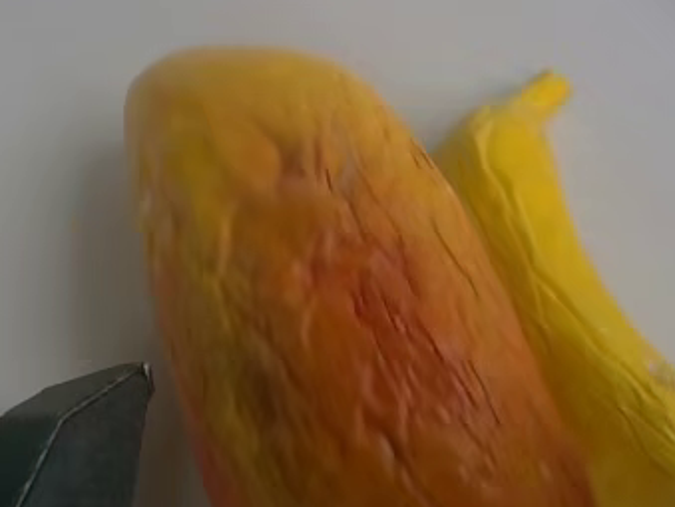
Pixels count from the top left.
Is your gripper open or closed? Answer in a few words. It looks open
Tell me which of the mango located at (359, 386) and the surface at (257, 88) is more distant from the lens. the surface at (257, 88)
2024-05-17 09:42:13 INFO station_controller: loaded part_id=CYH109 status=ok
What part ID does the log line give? The part ID in the log line is CYH109.
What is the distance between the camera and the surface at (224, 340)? The depth is 9.4 cm.
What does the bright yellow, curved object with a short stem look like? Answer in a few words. A banana, possibly fake
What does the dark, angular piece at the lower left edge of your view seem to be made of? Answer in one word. Plastic
